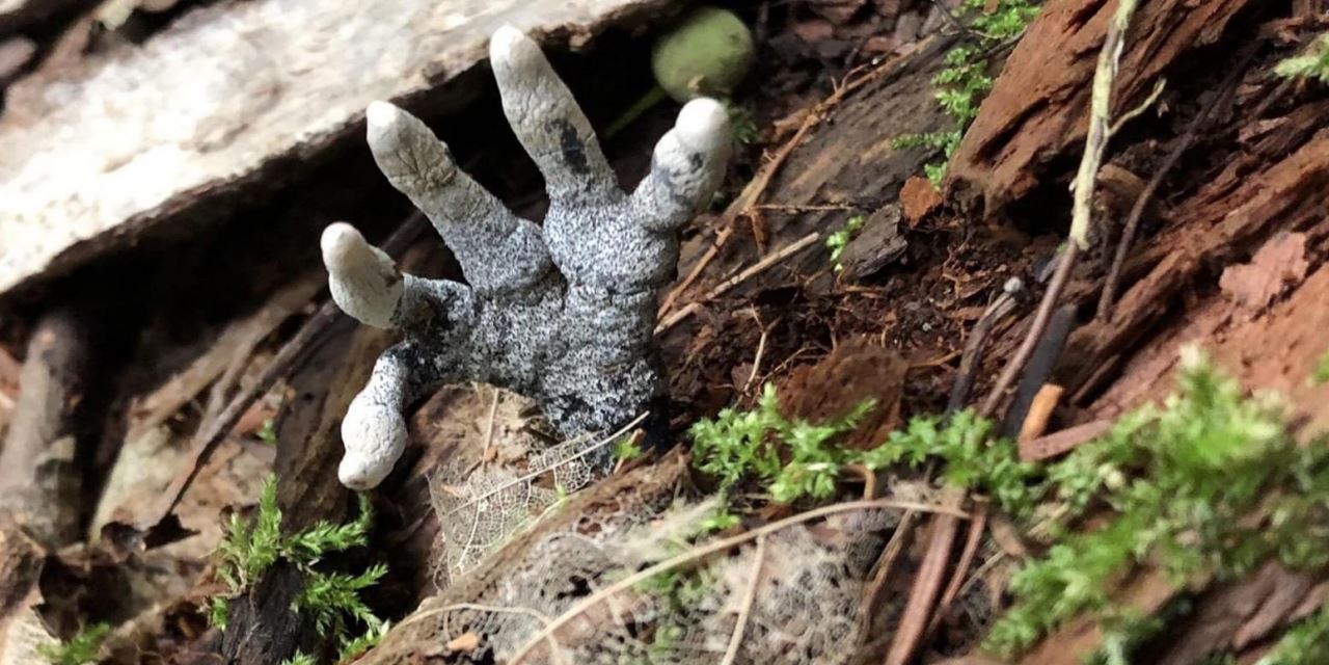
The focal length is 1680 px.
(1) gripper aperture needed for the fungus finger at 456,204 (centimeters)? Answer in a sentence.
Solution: The estimated width of the fungus finger at 456,204 is 0.7 cm.
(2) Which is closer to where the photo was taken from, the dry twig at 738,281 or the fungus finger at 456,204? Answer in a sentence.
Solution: Looking at the dry twig at 738,281 and the fungus finger at 456,204, what sits nearer the lens is the fungus finger.
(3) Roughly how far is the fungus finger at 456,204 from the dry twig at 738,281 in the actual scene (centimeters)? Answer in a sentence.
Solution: A straight line from the fungus finger at 456,204 to the dry twig at 738,281 would be 4.6 cm long.
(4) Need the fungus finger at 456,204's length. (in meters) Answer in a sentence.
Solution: A ruler laid along the fungus finger at 456,204 would read about 0.026 m.
